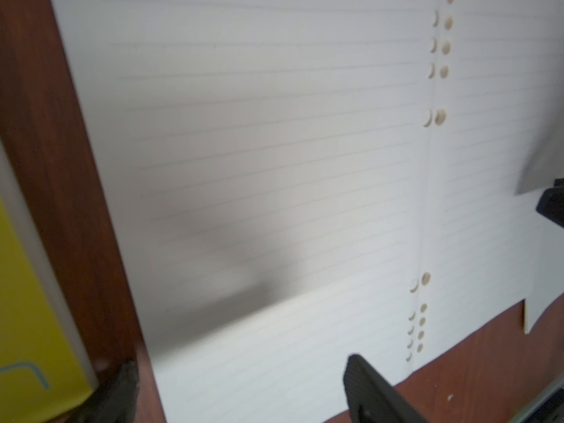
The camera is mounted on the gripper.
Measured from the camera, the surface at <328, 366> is 14 cm away.
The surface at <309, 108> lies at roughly 10 cm from the camera.
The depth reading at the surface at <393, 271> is 15 cm.
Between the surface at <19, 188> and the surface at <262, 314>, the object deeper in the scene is the surface at <262, 314>.
